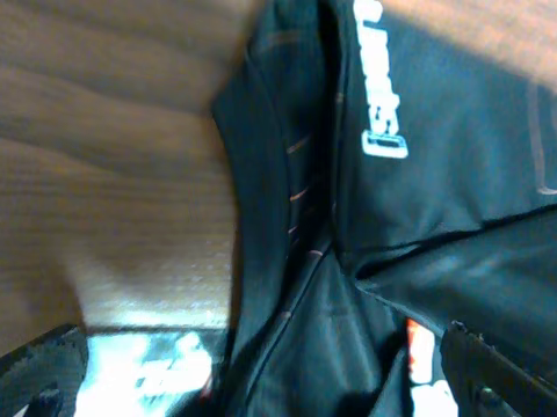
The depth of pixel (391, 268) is 12.9 cm.
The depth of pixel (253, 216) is 11.4 cm.
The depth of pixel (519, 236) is 15.5 cm.
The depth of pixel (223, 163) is 11.2 cm.
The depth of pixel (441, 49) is 13.9 cm.
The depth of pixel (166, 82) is 10.3 cm.
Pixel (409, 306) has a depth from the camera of 13.4 cm.
